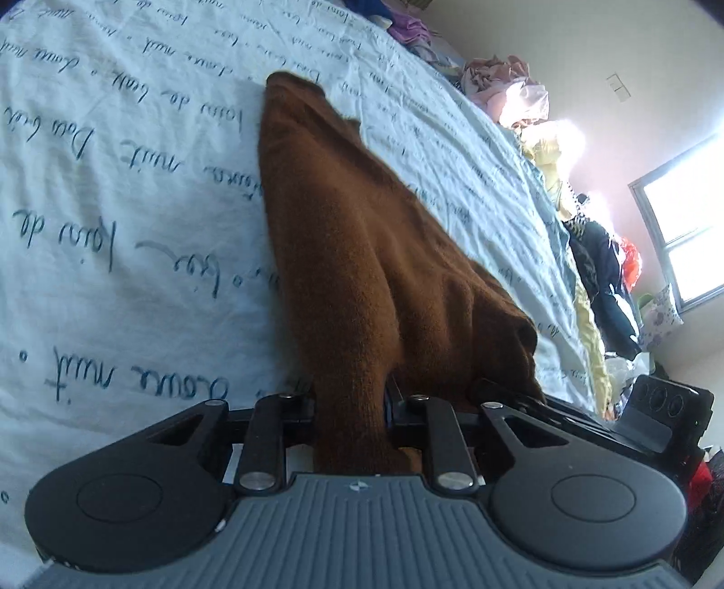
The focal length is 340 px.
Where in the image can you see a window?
(679,226)

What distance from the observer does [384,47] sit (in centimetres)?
43.8

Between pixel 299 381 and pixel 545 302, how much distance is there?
43.0 centimetres

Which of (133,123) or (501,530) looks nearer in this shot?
(501,530)

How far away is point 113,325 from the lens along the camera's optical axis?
131mm

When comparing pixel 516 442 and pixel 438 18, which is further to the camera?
pixel 438 18

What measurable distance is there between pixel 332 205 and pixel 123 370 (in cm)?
13.8

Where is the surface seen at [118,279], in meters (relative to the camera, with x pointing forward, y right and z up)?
(0.139, -0.119, 0.012)

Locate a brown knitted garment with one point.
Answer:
[362, 226]

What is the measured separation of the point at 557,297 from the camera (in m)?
0.491

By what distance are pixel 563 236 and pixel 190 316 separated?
776 millimetres

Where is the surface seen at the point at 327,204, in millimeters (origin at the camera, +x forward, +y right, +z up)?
(181, -16, 55)

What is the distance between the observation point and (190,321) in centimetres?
15.7

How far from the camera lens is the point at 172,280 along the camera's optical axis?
0.158m

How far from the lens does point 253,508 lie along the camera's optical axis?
5.1cm

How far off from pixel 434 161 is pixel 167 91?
341 millimetres

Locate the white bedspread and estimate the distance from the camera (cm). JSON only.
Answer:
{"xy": [113, 181], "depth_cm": 14.8}

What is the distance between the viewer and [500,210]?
50.5cm

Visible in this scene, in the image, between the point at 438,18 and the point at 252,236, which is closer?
the point at 252,236

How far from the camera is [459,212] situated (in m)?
0.396
